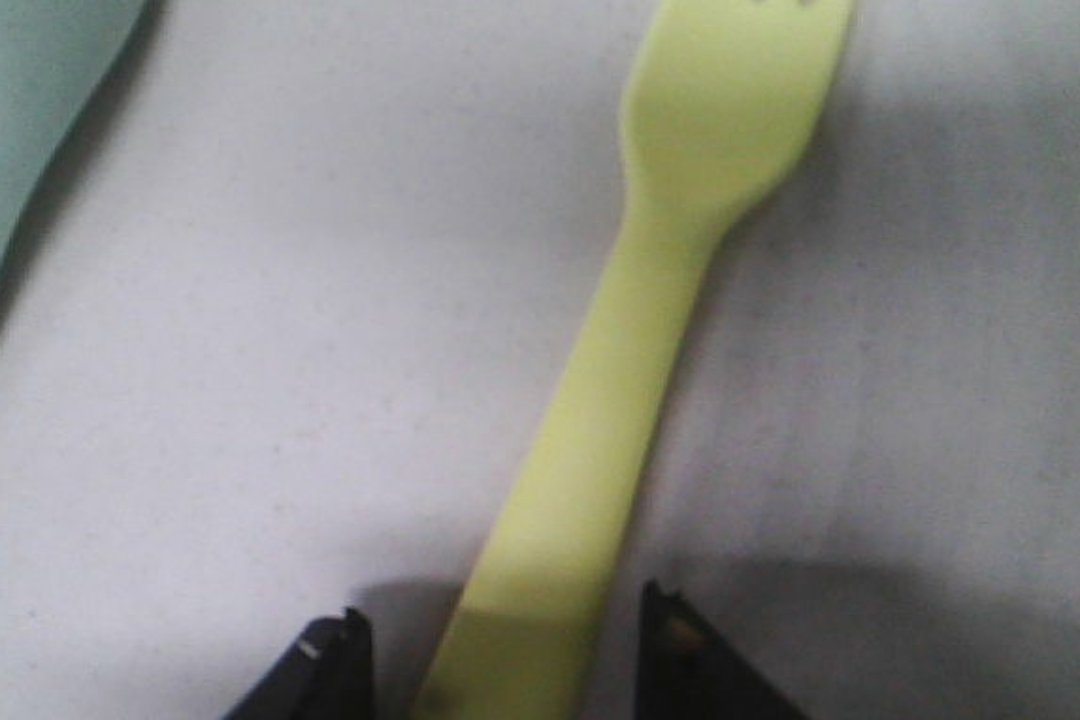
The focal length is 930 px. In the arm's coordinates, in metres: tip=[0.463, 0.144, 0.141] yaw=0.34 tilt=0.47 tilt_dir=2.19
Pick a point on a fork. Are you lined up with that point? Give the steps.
Fork: at (726, 89)
Going straight down, the gripper lands at: (510, 677)
Gap right in the image: about 0.031 m
Gap up in the image: about 0.077 m
Image right, in the arm's axes = (cos(yaw), sin(yaw)) = (cos(0.34), sin(0.34)) = (0.943, 0.333)
Image up, in the arm's axes = (-sin(yaw), cos(yaw)) = (-0.333, 0.943)
Move = gap right * image right + gap up * image up = 0.031 * (0.943, 0.333) + 0.077 * (-0.333, 0.943) = (0.004, 0.083) m
New position = tip + move = (0.463, 0.144) + (0.004, 0.083) = (0.467, 0.227) m
Distance to move = sqrt(0.004^2 + 0.083^2) = 0.083 m
Lined up (within 0.02 m)? 0.083 >= 0.02, so no
